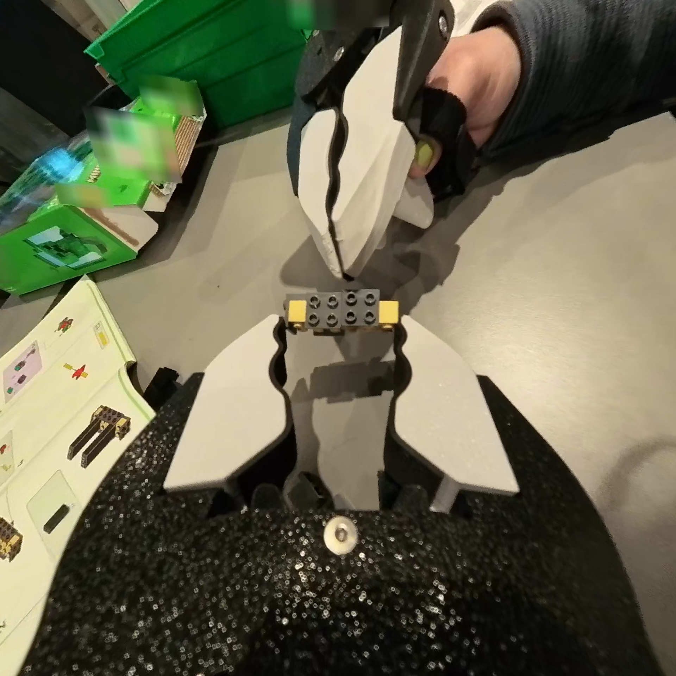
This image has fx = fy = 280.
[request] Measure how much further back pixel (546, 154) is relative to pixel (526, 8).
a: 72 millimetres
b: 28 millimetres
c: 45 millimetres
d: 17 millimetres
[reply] c
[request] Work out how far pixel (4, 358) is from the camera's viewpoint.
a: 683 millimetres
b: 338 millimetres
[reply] b
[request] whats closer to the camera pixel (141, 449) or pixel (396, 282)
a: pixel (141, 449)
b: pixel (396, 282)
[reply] a
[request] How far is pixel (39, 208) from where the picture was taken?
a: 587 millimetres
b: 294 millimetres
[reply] b
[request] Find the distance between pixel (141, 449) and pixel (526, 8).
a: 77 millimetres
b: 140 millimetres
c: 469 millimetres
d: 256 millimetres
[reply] d
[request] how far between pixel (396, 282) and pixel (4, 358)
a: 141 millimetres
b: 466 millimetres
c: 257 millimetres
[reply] b
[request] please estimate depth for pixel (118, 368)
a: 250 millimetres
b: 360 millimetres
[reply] a
